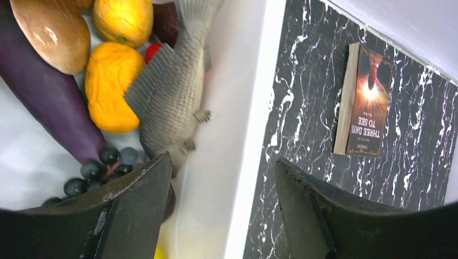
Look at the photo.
Input: how far do the fingers have to go forward to get to the aubergine at (45,89)
Answer in cm. Reply in plain English.
Output: It's 7.3 cm.
Input: In the approach direction, what's the distance between the fingertips and the dark book at (364,99), in cm? Reply in plain English.
Output: Approx. 26.2 cm.
Input: How far sideways must you move the gripper to be aligned with the aubergine at (45,89), in cm? Reply in plain English.
Output: Looks like 15.3 cm to the left.
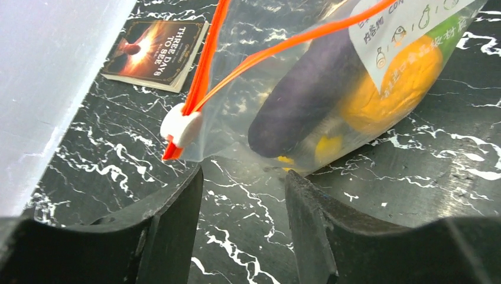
Input: how far do the fingers have to go forward to get to the purple aubergine at (324,75)
Answer in cm. Reply in plain English.
Output: It's 6.9 cm.
Input: How far sideways must you move the gripper to be aligned with the purple aubergine at (324,75), in cm? Reply in plain English.
Output: Looks like 5.6 cm to the right.
